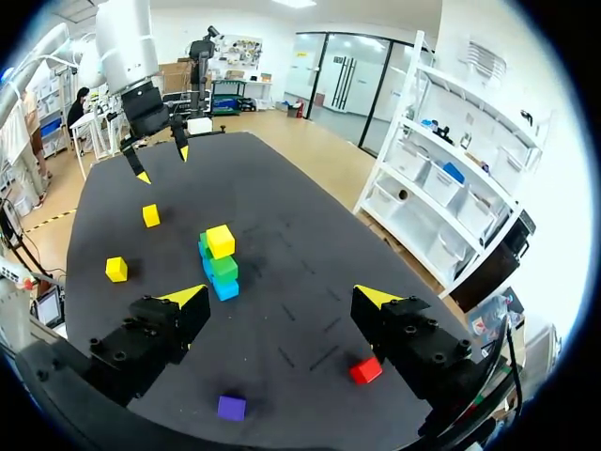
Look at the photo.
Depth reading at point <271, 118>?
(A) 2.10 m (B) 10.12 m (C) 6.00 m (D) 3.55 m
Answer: D
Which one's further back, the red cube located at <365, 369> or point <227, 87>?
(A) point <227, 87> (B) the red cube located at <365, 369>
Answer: A
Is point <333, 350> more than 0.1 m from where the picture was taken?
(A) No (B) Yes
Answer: B
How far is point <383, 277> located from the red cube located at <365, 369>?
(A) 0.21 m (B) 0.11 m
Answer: A
